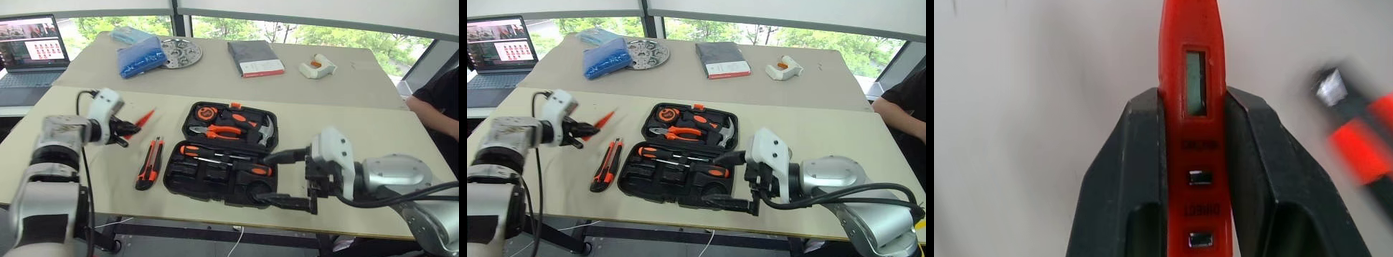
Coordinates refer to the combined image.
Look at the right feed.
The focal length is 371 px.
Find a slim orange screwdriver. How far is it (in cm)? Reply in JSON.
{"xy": [1191, 71], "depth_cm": 8.7}
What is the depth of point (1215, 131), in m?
0.085
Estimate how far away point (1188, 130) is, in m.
0.084
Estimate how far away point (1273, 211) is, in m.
0.060
